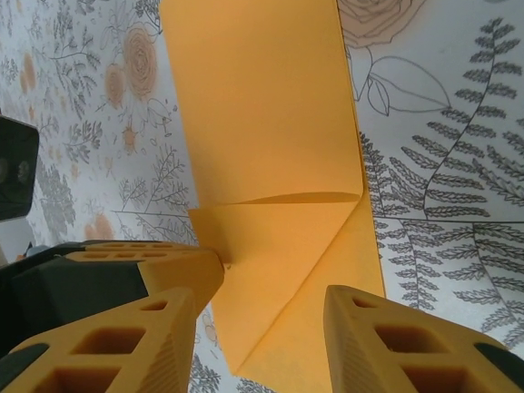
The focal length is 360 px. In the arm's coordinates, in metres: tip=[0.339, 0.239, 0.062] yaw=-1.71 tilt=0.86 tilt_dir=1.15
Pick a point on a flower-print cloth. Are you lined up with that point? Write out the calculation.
Flower-print cloth: pixel (445, 34)
Spot straight below the gripper: (358, 250)
Gap right in the image ~ 0.022 m
Gap up in the image ~ 0.068 m
Image right, in the arm's axes = (cos(yaw), sin(yaw)) = (cos(-1.71), sin(-1.71)) = (-0.139, -0.990)
Image up, in the arm's axes = (-sin(yaw), cos(yaw)) = (0.990, -0.139)
Move = gap right * image right + gap up * image up = 0.022 * (-0.139, -0.990) + 0.068 * (0.990, -0.139) = (0.064, -0.031) m
New position = tip + move = (0.339, 0.239) + (0.064, -0.031) = (0.403, 0.208) m
Distance to move = sqrt(0.064**2 + (-0.031)**2) = 0.071 m
Lined up (within 0.02 m)? 0.071 >= 0.02, so no
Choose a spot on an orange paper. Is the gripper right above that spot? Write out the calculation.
Orange paper: pixel (252, 23)
Spot straight below the gripper: (358, 250)
Gap right in the image ~ -0.051 m
Gap up in the image ~ 0.079 m
Image right, in the arm's axes = (cos(yaw), sin(yaw)) = (cos(-1.71), sin(-1.71)) = (-0.139, -0.990)
Image up, in the arm's axes = (-sin(yaw), cos(yaw)) = (0.990, -0.139)
Move = gap right * image right + gap up * image up = -0.051 * (-0.139, -0.990) + 0.079 * (0.990, -0.139) = (0.085, 0.040) m
New position = tip + move = (0.339, 0.239) + (0.085, 0.040) = (0.424, 0.279) m
Distance to move = sqrt(0.085**2 + 0.040**2) = 0.094 m
Lined up (within 0.02 m)? 0.094 >= 0.02, so no
